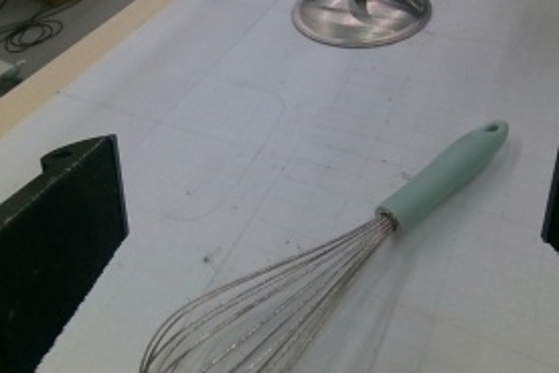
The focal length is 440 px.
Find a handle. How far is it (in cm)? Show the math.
Pixel: (464, 159)
Edge pixels: (435, 160), (457, 187)
Size in the image = √((457 − 435)² + (187 − 160)²) = 35 px
Actual size ≈ 2.2 cm
Depth = focal length × actual size / size in the image = 440 × 2.2 / 35 = 27.7 cm
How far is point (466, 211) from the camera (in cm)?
28.6
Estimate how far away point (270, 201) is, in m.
0.310
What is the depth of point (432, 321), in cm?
23.9
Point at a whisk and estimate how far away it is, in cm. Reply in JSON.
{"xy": [246, 327], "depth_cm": 24.8}
